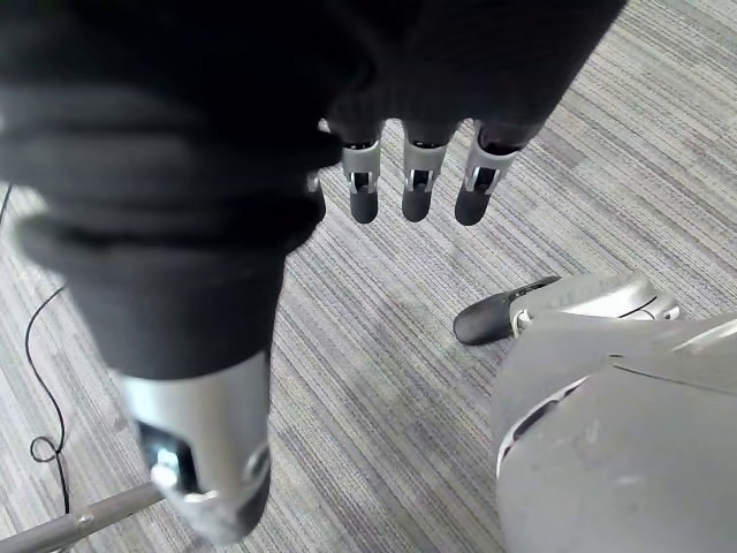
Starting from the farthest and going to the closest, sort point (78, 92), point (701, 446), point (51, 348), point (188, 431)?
point (51, 348) > point (701, 446) > point (188, 431) > point (78, 92)

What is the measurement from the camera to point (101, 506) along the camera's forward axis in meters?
0.54

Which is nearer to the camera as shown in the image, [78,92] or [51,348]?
[78,92]

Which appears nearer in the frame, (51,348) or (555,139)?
(555,139)

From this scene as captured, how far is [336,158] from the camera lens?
0.07m

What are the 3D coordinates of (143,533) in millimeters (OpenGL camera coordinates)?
(-409, -463, -653)

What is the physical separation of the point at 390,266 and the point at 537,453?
468 millimetres

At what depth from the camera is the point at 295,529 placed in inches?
22.94

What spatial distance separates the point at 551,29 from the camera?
59 millimetres

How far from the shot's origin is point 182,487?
0.10 meters

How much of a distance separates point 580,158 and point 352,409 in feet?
1.84

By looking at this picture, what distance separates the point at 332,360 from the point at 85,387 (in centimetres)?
52.6

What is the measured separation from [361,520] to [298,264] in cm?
44.5

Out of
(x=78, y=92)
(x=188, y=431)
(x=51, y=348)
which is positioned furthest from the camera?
(x=51, y=348)

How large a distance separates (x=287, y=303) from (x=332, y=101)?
0.60 meters

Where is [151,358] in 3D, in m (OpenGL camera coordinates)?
(-0.041, -0.013, -0.068)

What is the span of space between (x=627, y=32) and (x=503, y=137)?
28.75 inches

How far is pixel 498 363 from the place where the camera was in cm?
55.2

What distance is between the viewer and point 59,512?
68.6cm

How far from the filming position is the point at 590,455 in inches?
5.46

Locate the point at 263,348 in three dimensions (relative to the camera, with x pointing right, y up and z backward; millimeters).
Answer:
(-26, -16, -95)

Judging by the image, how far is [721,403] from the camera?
0.12m

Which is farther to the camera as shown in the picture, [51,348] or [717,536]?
[51,348]
